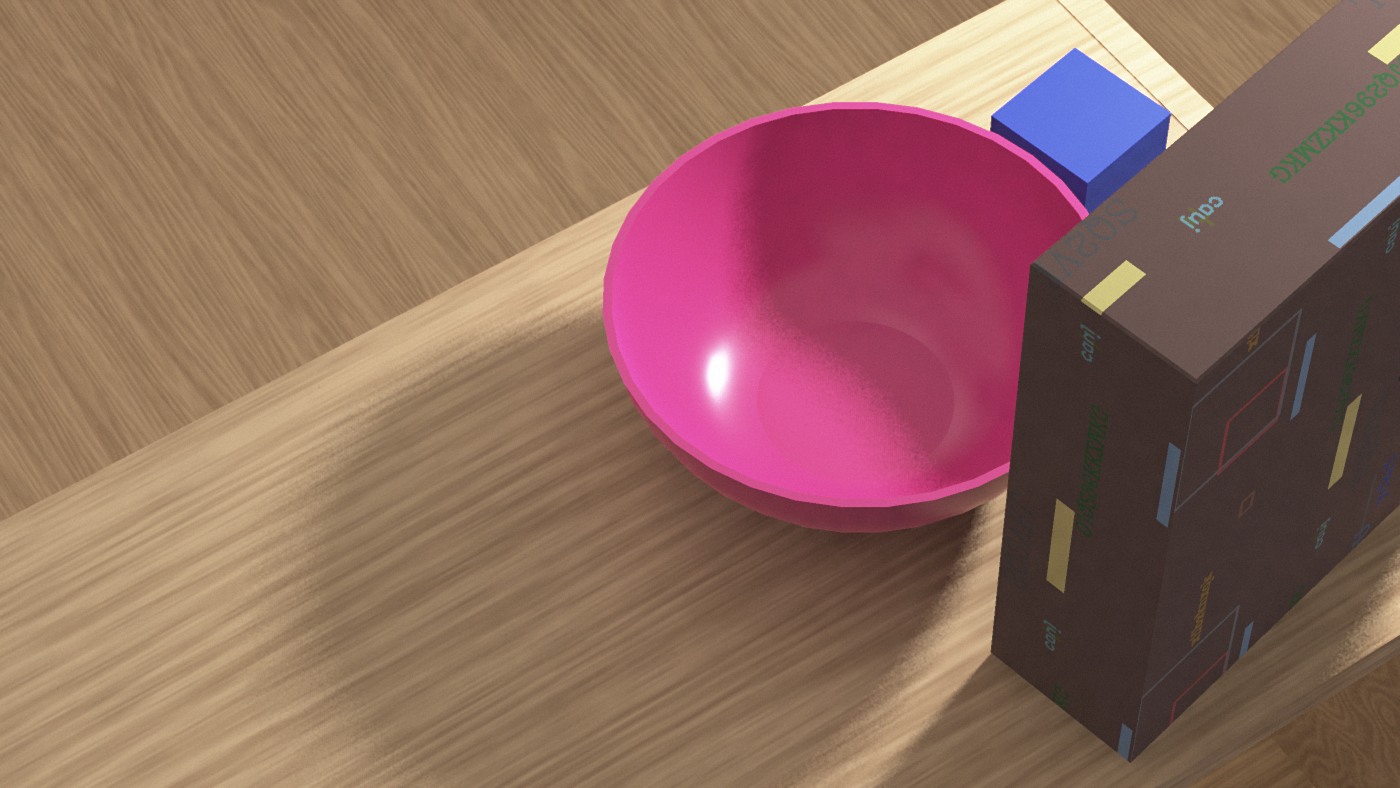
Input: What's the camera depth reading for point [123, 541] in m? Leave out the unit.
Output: 1.075
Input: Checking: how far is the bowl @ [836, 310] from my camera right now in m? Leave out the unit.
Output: 1.120
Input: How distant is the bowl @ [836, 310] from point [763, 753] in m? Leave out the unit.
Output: 0.170
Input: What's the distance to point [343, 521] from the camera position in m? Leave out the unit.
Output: 1.079
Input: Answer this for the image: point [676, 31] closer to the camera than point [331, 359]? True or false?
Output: false
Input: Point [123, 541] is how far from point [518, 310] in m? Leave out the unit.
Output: 0.155
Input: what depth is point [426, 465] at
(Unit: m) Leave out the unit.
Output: 1.091
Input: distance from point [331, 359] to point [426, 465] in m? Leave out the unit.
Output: 0.055
